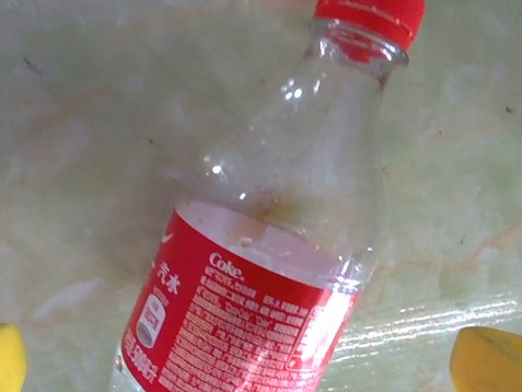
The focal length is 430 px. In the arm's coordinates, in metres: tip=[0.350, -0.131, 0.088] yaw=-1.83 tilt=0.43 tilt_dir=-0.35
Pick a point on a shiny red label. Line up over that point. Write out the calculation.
Shiny red label: at (232, 350)
Going straight down, the gripper lands at: (235, 302)
Gap right in the image ≈ -0.001 m
Gap up in the image ≈ -0.014 m
Image right, in the arm's axes = (cos(yaw), sin(yaw)) = (cos(-1.83), sin(-1.83)) = (-0.256, -0.967)
Image up, in the arm's axes = (-sin(yaw), cos(yaw)) = (0.967, -0.256)
Move = gap right × image right + gap up × image up = -0.001 × (-0.256, -0.967) + (-0.014) × (0.967, -0.256) = (-0.013, 0.005) m
Target = tip + move = (0.350, -0.131) + (-0.013, 0.005) = (0.337, -0.126) m
Length of the move = √((-0.013)² + 0.005²) = 0.014 m
Lined up already (within 0.02 m)? 0.014 < 0.02, so yes
